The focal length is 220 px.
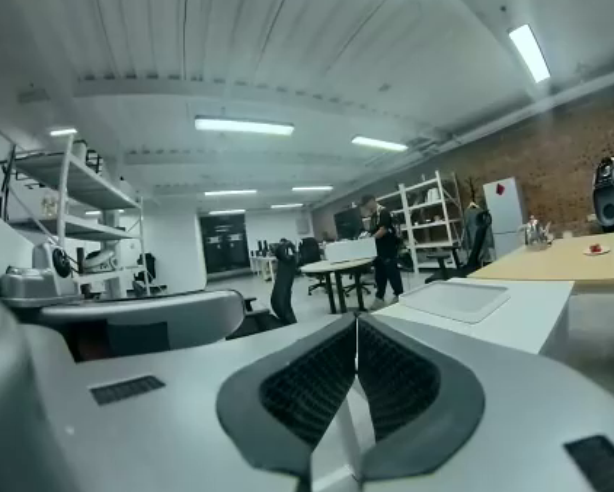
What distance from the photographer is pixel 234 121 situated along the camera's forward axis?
225.1 cm

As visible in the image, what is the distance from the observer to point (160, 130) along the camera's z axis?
2729 millimetres

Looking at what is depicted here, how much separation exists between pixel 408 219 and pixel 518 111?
9.493 feet

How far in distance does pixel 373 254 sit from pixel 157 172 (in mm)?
4536

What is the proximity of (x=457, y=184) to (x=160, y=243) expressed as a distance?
7.69m

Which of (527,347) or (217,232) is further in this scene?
(217,232)

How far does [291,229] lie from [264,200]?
49.47 inches

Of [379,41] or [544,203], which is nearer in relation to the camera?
[379,41]

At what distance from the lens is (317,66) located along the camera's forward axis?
1.84 meters

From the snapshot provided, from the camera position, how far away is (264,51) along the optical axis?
1.61 meters

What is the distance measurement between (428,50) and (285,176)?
15.068 ft

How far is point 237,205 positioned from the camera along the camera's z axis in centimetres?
660.1

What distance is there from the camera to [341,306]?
2.70 m

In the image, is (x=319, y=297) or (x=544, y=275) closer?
(x=544, y=275)

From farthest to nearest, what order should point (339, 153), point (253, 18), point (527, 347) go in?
point (339, 153) > point (253, 18) > point (527, 347)

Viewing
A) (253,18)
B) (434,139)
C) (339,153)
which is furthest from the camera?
(339,153)

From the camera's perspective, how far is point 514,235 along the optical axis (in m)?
2.35

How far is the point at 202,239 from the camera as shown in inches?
271.74

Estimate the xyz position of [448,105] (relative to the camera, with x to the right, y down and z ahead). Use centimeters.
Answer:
(214.5, -218.0, 250.5)

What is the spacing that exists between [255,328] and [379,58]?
276.2cm

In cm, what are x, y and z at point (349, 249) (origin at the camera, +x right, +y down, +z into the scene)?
(52.5, 5.2, 270.1)

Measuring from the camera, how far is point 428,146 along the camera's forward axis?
3.65 metres

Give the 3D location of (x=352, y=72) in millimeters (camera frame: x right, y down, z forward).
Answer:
(422, -1908, 1931)
